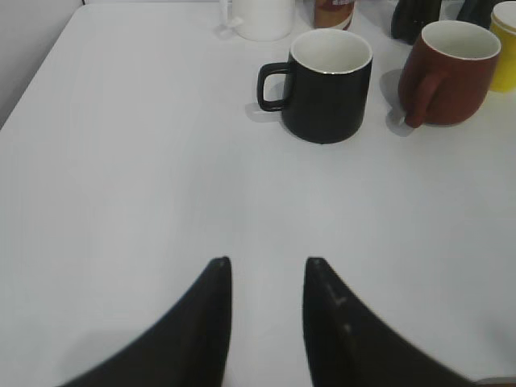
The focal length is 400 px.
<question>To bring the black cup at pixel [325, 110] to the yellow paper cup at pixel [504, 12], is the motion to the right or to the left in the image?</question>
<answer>Right</answer>
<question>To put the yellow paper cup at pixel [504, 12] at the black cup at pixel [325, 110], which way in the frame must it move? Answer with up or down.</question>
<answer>Down</answer>
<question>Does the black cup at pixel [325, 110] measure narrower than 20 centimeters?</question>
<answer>Yes</answer>
